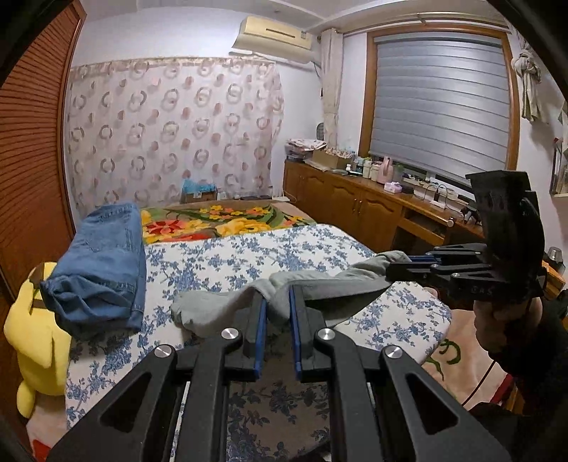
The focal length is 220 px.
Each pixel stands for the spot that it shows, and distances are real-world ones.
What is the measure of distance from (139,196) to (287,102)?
1.810 metres

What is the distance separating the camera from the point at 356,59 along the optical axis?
1613mm

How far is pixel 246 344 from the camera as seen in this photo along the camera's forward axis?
0.245 feet

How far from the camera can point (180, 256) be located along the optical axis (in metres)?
0.427

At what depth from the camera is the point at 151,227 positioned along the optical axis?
1107 mm

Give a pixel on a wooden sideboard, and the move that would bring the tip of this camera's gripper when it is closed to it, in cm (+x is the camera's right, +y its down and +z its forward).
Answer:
(372, 209), offset (68.8, -24.7, 137.0)

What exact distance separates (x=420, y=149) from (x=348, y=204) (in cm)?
81.1

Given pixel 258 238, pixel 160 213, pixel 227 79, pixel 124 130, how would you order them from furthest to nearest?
pixel 227 79, pixel 124 130, pixel 160 213, pixel 258 238

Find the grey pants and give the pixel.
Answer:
[227, 301]

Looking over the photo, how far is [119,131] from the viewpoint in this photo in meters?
1.406

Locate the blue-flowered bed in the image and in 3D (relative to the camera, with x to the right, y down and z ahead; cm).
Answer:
(248, 256), at (-6.3, 3.7, 46.3)

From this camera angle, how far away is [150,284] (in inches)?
13.37

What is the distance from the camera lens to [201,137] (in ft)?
6.035

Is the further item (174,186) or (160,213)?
(174,186)

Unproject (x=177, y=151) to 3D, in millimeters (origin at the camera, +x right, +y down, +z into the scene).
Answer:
(-944, -814, 1787)

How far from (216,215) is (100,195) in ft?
4.352

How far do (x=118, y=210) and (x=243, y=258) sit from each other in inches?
11.21

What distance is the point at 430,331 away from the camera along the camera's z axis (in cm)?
29.3

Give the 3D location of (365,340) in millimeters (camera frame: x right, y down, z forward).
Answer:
(129, 151, 284)

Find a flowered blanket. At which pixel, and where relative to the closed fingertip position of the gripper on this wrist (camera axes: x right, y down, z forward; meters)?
(213, 224), offset (-0.376, -0.118, 1.100)

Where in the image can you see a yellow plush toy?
(39, 330)

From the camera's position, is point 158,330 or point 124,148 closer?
point 158,330
